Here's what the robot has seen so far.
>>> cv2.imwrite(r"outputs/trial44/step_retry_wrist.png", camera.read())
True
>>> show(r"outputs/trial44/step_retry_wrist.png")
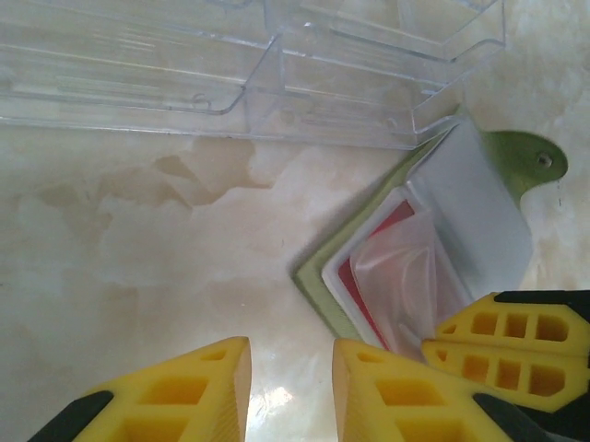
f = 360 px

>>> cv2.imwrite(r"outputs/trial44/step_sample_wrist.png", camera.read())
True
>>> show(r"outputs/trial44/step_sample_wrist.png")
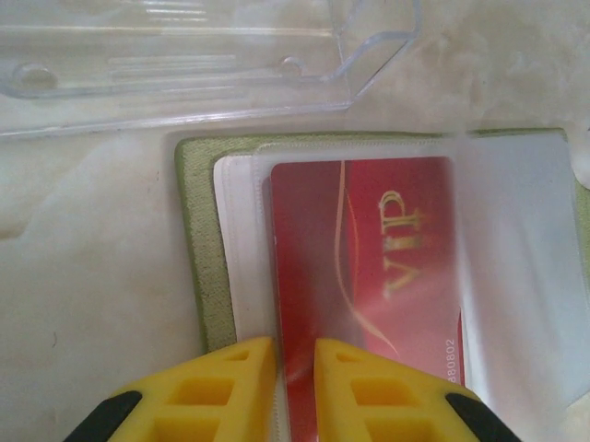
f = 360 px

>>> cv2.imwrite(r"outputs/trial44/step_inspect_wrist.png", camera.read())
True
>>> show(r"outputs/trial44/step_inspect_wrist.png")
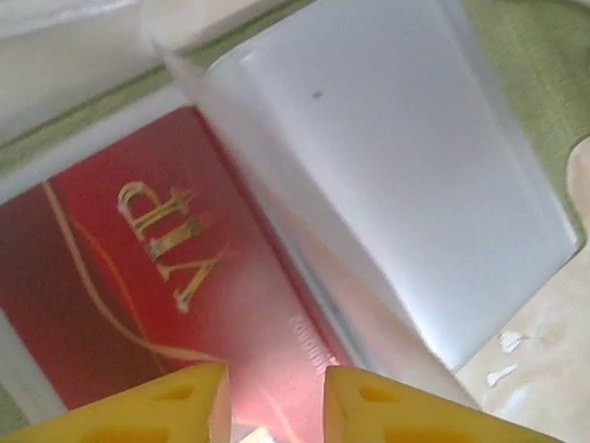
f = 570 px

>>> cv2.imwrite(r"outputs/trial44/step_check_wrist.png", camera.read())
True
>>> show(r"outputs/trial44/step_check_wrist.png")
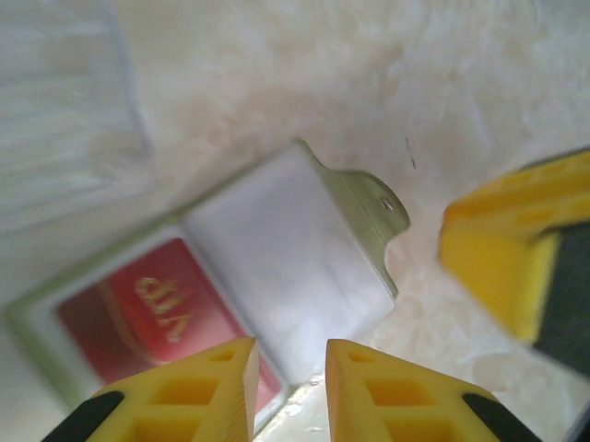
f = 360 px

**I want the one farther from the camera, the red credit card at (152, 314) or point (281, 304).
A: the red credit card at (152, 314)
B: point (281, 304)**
B

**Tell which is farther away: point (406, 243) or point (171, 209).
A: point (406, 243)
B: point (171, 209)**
A

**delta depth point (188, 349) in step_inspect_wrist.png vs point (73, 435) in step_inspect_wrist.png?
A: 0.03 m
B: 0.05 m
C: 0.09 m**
B

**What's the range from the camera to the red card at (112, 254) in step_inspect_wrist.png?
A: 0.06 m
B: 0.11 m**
B

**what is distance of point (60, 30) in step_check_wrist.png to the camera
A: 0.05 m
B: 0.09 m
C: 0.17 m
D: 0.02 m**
C

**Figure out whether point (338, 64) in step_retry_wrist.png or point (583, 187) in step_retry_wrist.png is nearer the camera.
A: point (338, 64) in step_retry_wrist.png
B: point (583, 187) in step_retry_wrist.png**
A

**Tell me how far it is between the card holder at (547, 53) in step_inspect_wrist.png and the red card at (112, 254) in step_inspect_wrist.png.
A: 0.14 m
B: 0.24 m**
A

